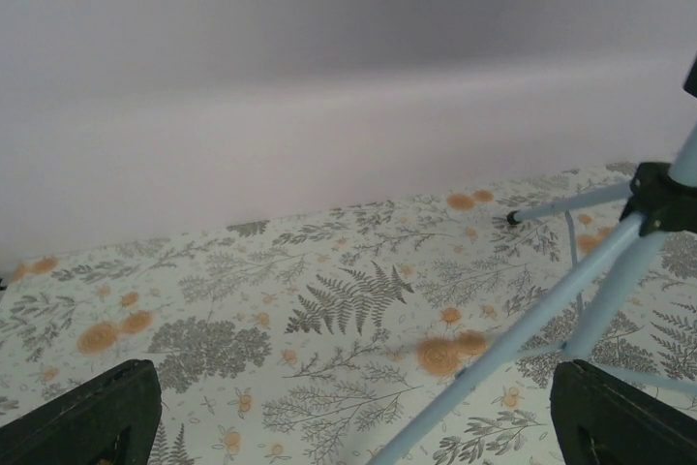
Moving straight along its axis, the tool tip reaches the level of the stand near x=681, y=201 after 0.157m.
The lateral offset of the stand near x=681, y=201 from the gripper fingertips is 0.190m right.
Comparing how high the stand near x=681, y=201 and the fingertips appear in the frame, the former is higher.
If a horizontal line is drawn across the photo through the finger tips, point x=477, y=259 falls above it.
